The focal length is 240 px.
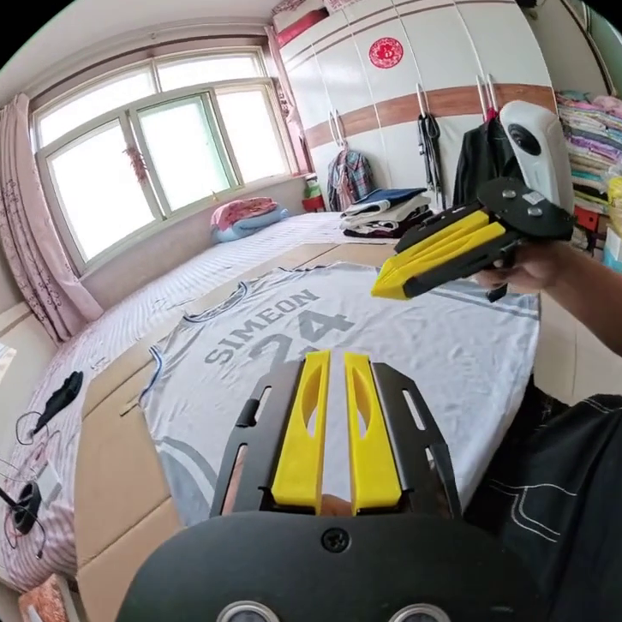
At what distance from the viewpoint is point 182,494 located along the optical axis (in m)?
0.294

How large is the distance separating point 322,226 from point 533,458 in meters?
1.872

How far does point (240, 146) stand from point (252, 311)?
353.7cm

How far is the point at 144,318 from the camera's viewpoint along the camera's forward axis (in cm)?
135.9

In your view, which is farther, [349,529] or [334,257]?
[334,257]

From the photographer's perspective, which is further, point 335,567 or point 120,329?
point 120,329

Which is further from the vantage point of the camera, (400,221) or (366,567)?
(400,221)

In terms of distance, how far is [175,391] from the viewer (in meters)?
0.553

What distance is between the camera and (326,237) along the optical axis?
4.902ft

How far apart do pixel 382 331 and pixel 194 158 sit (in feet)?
11.981

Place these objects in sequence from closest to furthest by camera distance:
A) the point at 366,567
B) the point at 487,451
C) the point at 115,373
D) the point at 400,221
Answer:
the point at 366,567 < the point at 487,451 < the point at 115,373 < the point at 400,221

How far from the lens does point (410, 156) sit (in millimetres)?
2171

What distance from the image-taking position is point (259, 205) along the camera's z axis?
2.677 m

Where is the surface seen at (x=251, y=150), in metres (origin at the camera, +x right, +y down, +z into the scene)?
(-0.930, -2.490, 3.277)

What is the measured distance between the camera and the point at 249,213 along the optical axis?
2595mm

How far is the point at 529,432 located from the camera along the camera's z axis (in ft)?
0.802

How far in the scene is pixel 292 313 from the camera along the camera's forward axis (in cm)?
70.2

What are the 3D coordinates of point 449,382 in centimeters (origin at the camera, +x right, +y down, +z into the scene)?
(22.8, 11.1, 34.3)

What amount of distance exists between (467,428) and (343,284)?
0.568 metres

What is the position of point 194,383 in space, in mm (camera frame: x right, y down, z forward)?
(-297, 172, 553)

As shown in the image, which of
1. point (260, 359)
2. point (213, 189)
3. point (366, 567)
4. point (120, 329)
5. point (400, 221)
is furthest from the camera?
point (213, 189)

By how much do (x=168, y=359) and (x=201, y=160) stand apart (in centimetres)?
333.7

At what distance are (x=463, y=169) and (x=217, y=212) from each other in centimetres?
252.5
